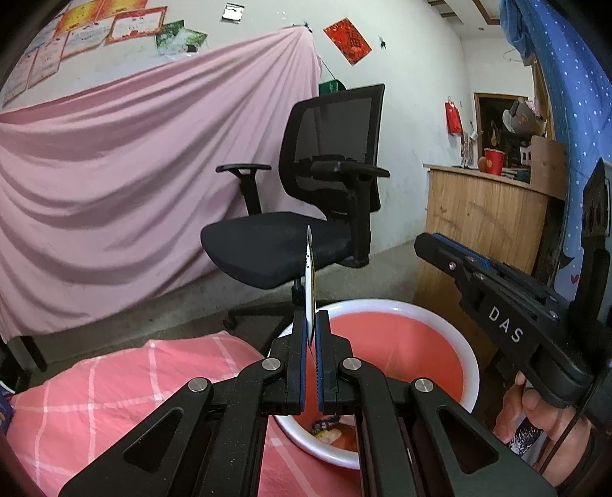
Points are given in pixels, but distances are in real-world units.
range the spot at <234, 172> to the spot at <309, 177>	28.9 centimetres
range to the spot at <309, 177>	86.4 centimetres
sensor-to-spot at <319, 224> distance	74.4 centimetres
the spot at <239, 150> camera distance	90.2 centimetres
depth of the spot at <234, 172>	81.8 centimetres
